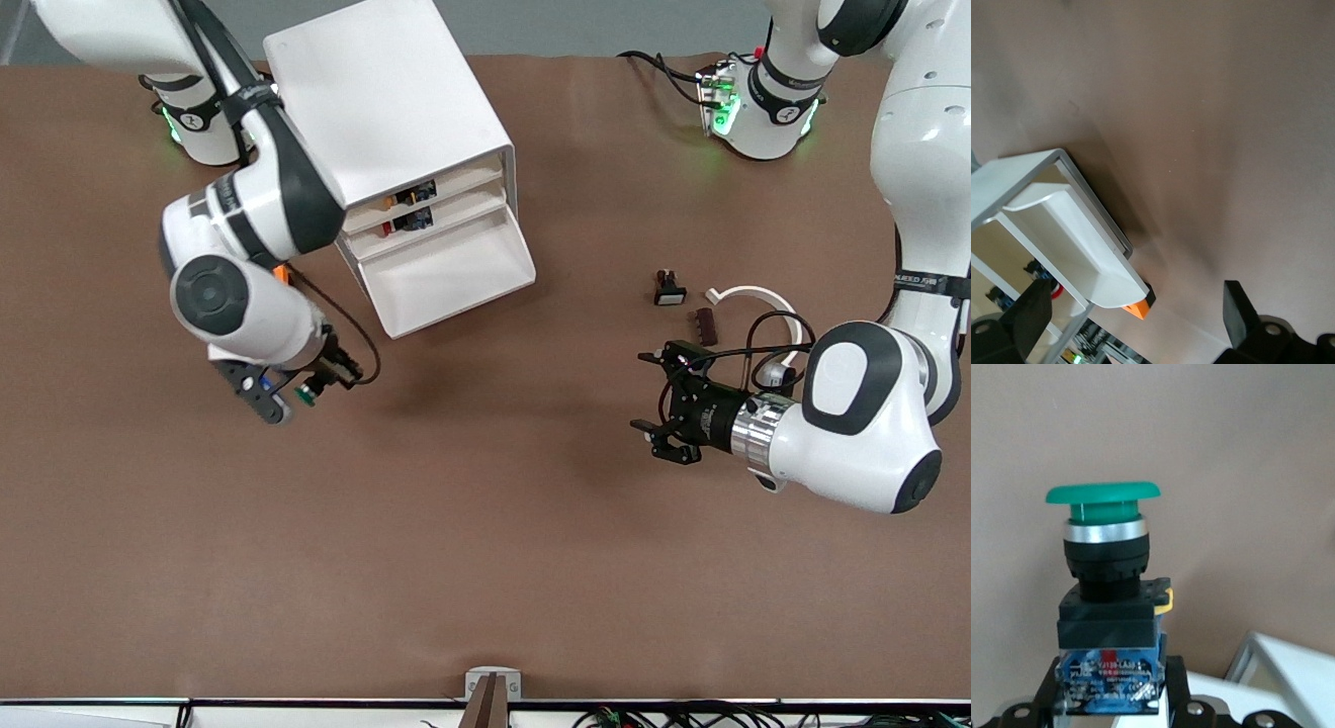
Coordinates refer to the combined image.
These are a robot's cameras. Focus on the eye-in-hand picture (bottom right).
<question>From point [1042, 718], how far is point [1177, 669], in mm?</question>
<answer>approx. 50 mm</answer>
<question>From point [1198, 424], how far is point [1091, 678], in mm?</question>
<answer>approx. 227 mm</answer>
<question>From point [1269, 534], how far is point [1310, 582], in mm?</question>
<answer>approx. 65 mm</answer>
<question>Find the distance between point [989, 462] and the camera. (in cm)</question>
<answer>approx. 29.5 cm</answer>
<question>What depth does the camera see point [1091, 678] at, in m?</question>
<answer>approx. 0.132 m</answer>
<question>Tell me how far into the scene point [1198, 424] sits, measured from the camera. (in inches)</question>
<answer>approx. 11.9 in</answer>
